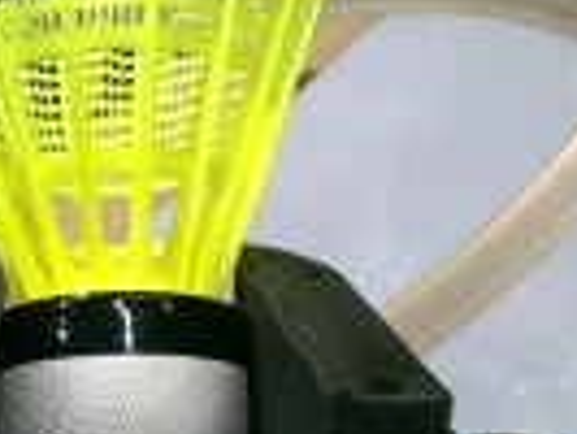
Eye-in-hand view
Question: For the point at x=409, y=318 and the point at x=370, y=271, whose distance to the camera is larger?
Options: the point at x=370, y=271 | the point at x=409, y=318
Answer: the point at x=370, y=271

Question: For the point at x=405, y=236 and the point at x=236, y=410, whose distance to the camera is larger?
Options: the point at x=405, y=236 | the point at x=236, y=410
Answer: the point at x=405, y=236

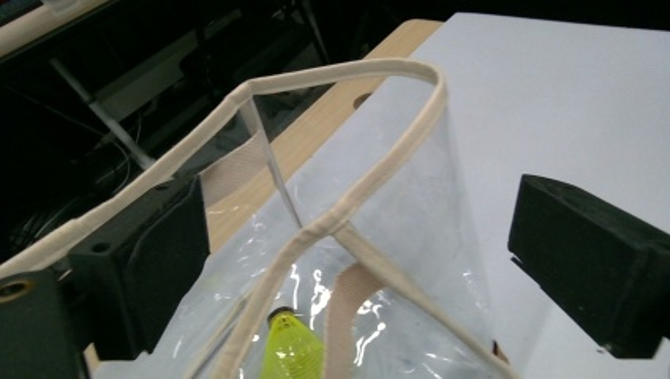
Question: For the point at x=111, y=60 and the ribbed yellow skirt at pixel x=293, y=348, whose distance to the camera is larger?
Options: the ribbed yellow skirt at pixel x=293, y=348 | the point at x=111, y=60
Answer: the point at x=111, y=60

Question: For the point at x=285, y=149 and the point at x=519, y=157, whose distance to the camera is larger?
Options: the point at x=519, y=157 | the point at x=285, y=149
Answer: the point at x=285, y=149

